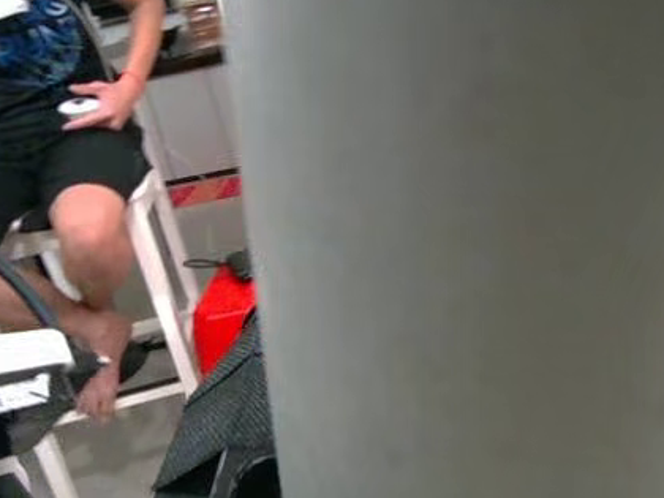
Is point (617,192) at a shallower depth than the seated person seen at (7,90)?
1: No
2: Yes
2
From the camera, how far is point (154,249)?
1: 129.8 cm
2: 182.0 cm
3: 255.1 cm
1
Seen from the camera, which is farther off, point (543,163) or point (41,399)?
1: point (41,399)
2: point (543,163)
1
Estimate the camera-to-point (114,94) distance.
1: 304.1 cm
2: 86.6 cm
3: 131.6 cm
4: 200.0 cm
3
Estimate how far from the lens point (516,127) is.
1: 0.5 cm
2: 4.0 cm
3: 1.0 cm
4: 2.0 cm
2
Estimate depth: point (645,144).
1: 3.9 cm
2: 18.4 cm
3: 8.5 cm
1
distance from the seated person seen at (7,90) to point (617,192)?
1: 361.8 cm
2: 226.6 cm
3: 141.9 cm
3
